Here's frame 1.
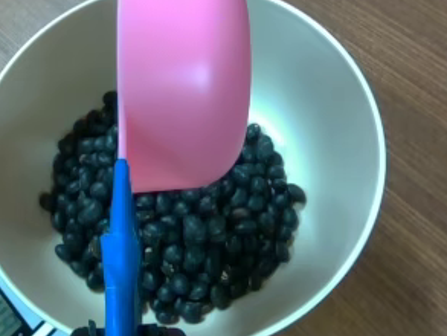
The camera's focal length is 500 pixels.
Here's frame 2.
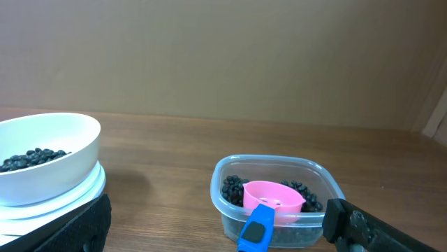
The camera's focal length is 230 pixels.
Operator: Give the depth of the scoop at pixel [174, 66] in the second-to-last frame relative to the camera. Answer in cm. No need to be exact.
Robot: around 12 centimeters
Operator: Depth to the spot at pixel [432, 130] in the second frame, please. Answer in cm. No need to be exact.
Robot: around 61 centimeters
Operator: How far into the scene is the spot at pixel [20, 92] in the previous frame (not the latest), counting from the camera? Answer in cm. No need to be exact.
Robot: around 22 centimeters
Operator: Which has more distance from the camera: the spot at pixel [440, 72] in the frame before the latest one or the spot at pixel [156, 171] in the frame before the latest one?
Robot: the spot at pixel [440, 72] in the frame before the latest one
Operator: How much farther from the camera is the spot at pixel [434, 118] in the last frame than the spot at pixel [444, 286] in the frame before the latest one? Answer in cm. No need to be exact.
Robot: 32 centimeters
